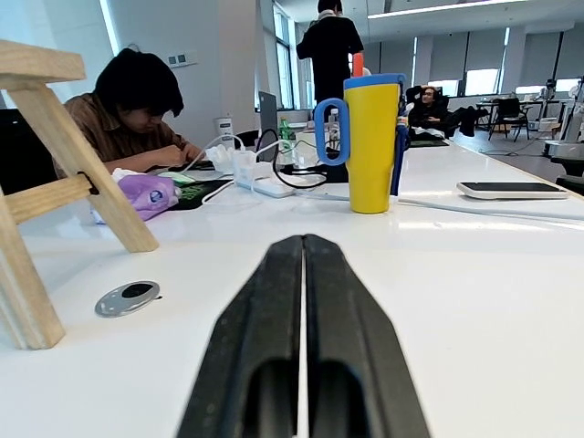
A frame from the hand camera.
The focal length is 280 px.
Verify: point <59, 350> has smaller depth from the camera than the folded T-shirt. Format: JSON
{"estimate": null}
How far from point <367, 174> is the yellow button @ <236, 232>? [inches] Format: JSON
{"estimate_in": null}
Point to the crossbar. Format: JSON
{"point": [46, 195]}
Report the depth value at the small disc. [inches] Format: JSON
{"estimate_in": 11.2}
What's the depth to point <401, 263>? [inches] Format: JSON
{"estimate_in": 12.3}
